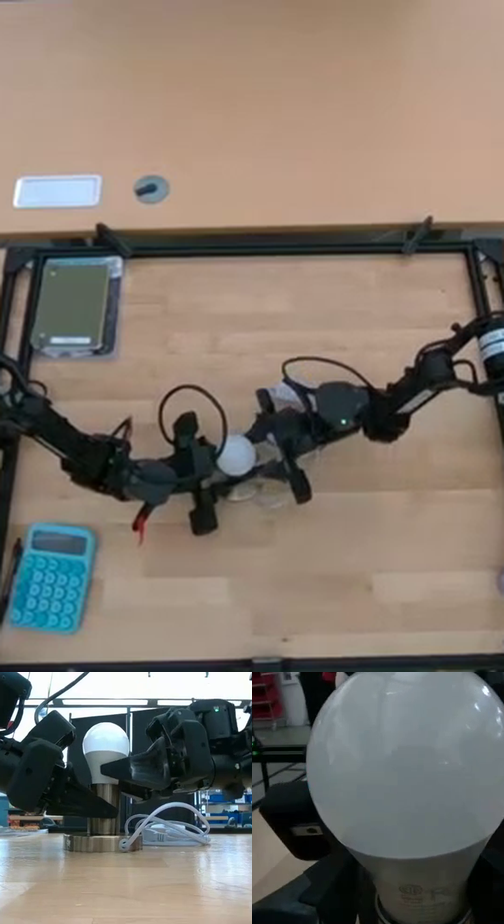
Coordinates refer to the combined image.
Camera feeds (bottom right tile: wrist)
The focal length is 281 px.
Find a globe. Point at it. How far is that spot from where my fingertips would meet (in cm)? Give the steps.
Where the fingertips would meet: pixel (413, 852), depth ≈ 10.9 cm
Globe: pixel (414, 760), depth ≈ 6.0 cm
Forward = object depth - fingertip depth = 6.0 - 10.9 = -4.9 cm
Right of the fingertips ≈ -0.5 cm
Down from the fingertips ≈ -2.8 cm
Distance = √(forward² + right² + down²) = √((-4.9)² + (-0.5)² + (-2.8)²) = 5.7 cm
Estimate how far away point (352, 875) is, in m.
0.088
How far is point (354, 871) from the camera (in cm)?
8.9
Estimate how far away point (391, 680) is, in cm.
6.4
